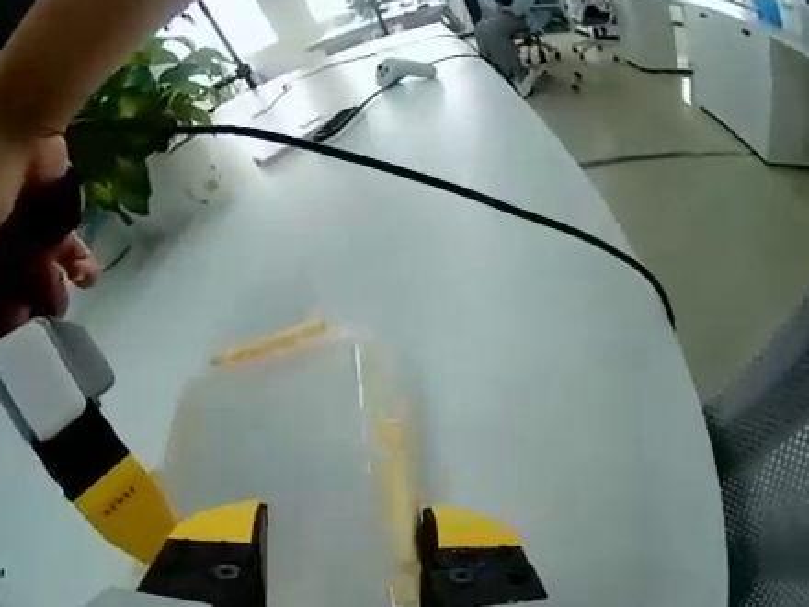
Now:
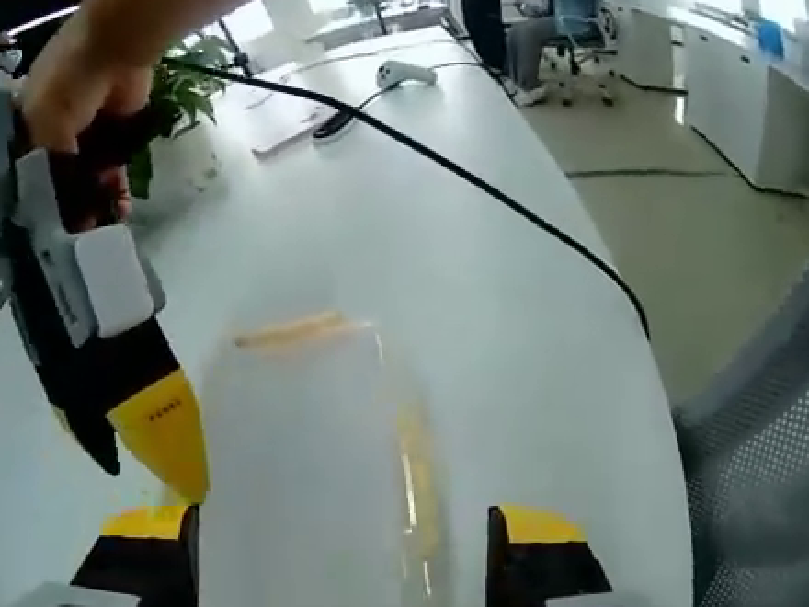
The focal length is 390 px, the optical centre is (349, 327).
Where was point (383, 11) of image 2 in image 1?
[383, 13]
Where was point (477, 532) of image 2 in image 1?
hidden
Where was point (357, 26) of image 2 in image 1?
[359, 30]
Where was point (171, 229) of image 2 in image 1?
[174, 243]
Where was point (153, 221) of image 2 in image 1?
[155, 238]
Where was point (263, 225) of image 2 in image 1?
[263, 234]
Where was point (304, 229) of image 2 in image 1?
[303, 235]
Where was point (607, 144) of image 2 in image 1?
[619, 131]
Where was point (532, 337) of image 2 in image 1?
[544, 338]
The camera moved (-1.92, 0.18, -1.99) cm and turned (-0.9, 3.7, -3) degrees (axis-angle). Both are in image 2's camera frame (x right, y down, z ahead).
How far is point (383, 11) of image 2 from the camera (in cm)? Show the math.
Match in image 1: (383, 13)
Lens distortion: too large to triangulate
Depth by eye: about 213.3 cm
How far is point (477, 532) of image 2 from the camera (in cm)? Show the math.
Match in image 1: hidden, so can't triangulate
Depth by eye: about 17.1 cm
